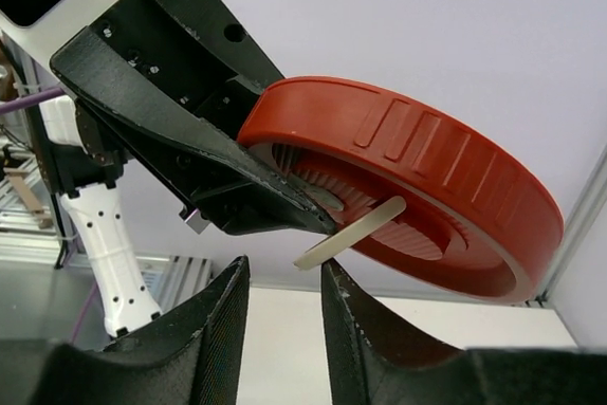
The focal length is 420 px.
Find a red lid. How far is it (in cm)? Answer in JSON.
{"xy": [477, 232], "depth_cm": 10.7}
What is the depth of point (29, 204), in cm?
98.2
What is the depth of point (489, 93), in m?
0.69
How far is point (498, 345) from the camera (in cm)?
76.3
